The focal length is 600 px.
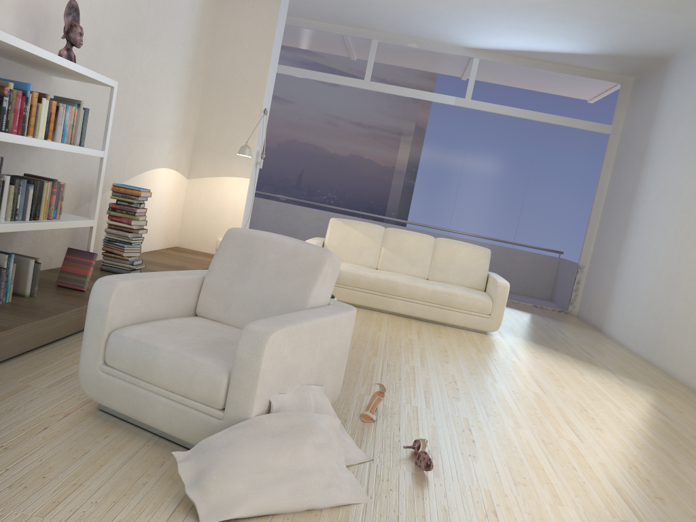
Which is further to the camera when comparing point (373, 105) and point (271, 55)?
point (373, 105)

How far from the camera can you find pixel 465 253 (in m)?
6.73

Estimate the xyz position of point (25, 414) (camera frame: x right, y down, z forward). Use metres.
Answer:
(-1.31, 0.62, 2.45)

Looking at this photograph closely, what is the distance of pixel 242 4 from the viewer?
6.64 meters

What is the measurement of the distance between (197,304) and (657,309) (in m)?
5.35

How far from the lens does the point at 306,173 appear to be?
1449 cm

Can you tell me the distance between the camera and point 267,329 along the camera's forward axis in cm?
229

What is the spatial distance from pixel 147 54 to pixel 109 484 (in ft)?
13.9

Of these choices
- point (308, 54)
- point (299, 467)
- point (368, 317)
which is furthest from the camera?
point (308, 54)

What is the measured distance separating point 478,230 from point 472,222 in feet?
0.48

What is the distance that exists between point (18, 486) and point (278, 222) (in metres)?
8.73

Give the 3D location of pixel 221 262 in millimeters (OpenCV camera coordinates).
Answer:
(-641, 5, 3048)

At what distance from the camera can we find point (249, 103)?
6727mm

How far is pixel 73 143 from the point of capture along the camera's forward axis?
375cm

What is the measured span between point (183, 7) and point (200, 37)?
582 millimetres

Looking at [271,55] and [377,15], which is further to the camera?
[377,15]

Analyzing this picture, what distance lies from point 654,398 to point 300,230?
6.79m

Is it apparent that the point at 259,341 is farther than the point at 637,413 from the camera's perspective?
No

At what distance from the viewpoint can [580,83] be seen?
934 centimetres

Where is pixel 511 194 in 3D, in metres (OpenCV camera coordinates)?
(2.47, -1.01, 9.09)

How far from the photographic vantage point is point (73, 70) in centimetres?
345

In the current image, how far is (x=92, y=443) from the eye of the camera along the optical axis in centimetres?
232

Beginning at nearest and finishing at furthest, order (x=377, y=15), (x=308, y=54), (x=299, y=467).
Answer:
(x=299, y=467) → (x=377, y=15) → (x=308, y=54)
